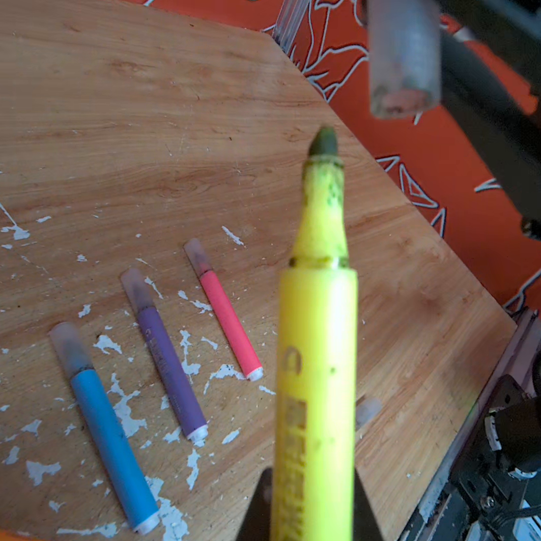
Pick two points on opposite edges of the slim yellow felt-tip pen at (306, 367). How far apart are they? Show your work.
Actual size ≈ 1.4 cm
Edges: (277, 367), (356, 368)
Apparent size = sqrt((356 - 277)^2 + (368 - 367)^2) = 79 px
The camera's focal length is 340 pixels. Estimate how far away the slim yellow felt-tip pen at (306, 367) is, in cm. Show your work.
Distance from the camera = focal length * actual size / apparent size = 340 * 1.4 / 79 = 6.0 cm
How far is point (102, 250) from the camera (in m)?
0.282
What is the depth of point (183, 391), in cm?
24.2
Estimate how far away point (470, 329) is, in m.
0.479
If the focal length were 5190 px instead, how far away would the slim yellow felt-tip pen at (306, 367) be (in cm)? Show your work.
Distance from the camera = focal length * actual size / apparent size = 5190 * 1.4 / 79 = 92.0 cm
